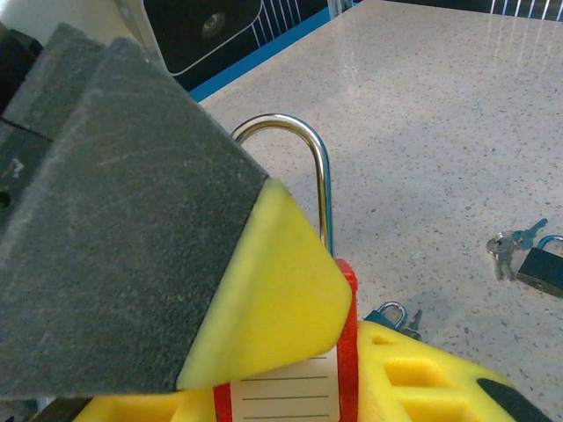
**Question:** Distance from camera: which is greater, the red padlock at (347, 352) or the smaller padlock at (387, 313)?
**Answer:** The smaller padlock.

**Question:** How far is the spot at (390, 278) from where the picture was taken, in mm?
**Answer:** 293 millimetres.

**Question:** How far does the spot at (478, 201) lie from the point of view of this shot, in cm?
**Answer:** 31.8 centimetres.

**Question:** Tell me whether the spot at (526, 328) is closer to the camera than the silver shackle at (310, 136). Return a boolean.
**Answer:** False

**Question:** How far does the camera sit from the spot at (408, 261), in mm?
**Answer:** 298 millimetres.

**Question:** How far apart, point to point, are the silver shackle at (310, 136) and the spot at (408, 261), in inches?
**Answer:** 9.5 inches.

